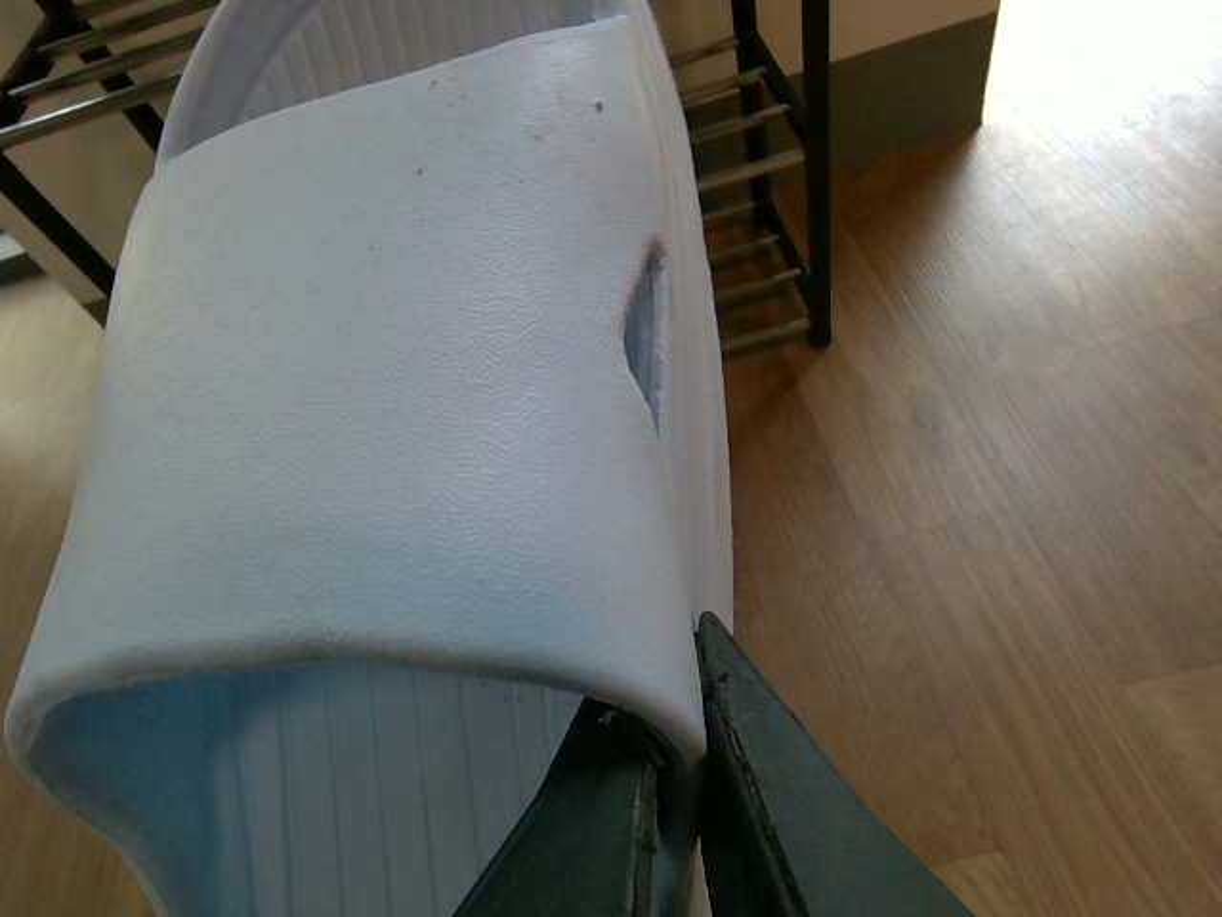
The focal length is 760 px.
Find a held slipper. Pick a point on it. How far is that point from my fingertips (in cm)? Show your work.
Where the fingertips would meet: at (670, 638), depth ≈ 10.0 cm
Held slipper: at (382, 383), depth ≈ 7.9 cm
Forward = object depth − fingertip depth = 7.9 − 10.0 = -2.1 cm
Right of the fingertips ≈ -3.1 cm
Down from the fingertips ≈ -3.1 cm
Total distance = √(forward² + right² + down²) = √((-2.1)² + (-3.1)² + (-3.1)²) = 4.9 cm
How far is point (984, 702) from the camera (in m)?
0.506
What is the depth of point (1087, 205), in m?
0.722
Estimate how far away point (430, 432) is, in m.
0.075
